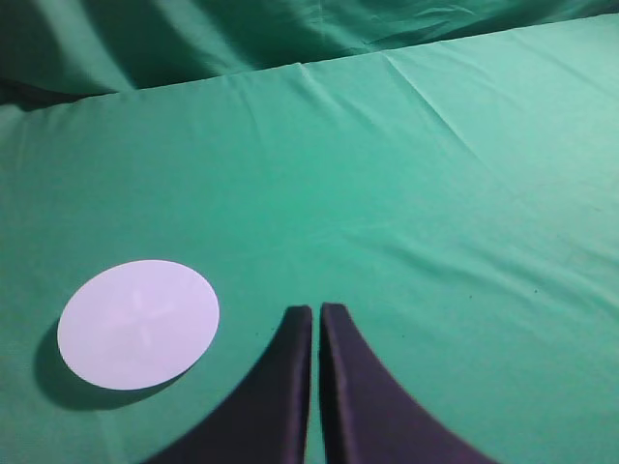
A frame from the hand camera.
whats closer to the camera the table at (406,174) or the round white plate at (138,324) The round white plate is closer to the camera.
whats closer to the camera the spot at pixel (143,92) or the spot at pixel (530,289) The spot at pixel (530,289) is closer to the camera.
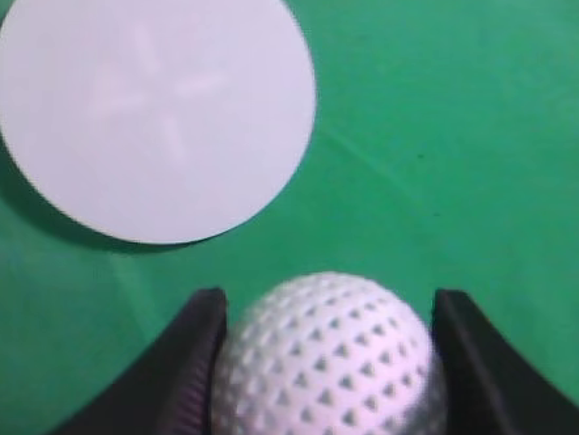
whats closer to the camera the white dimpled ball at (329,389) or the spot at pixel (208,101) The white dimpled ball at (329,389) is closer to the camera.
whats closer to the camera the green table at (532,117) or the spot at pixel (473,391) The spot at pixel (473,391) is closer to the camera.
